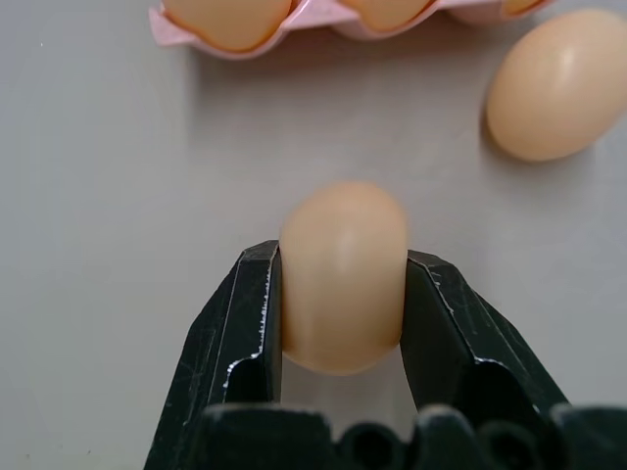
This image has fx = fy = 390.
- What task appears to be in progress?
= The gripper appears to be moving eggs to or from a carton.
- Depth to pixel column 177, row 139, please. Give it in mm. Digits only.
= 130
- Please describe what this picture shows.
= A black two-fingered gripper has a light brown egg between its fingers above a pale grey surface, with another egg to the upper right and part of a pink carton containing eggs at the top.
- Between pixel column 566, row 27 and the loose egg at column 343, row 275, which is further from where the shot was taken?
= pixel column 566, row 27
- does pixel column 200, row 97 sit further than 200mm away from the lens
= no
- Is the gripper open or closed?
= Partly closed, around an egg.
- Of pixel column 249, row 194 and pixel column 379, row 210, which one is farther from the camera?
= pixel column 249, row 194
